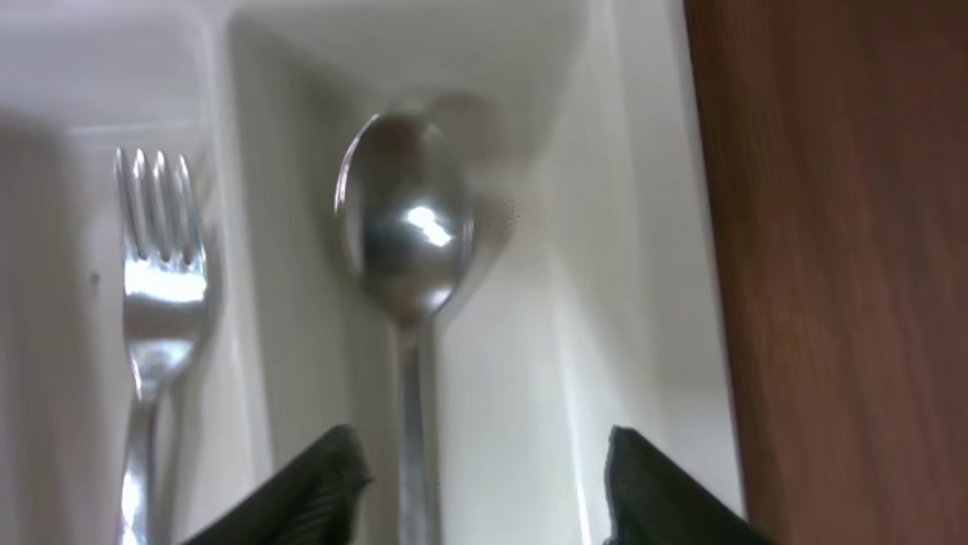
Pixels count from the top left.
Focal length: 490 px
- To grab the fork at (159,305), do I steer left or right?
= left
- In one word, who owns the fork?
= Unknown
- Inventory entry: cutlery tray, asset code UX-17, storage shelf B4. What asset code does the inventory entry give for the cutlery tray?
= The asset code given is UX-17.
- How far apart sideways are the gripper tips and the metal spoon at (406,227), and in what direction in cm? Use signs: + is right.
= -2.4
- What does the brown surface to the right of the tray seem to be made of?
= Dark reddish-brown wood
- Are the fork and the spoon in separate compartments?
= Yes, a divider separates them.
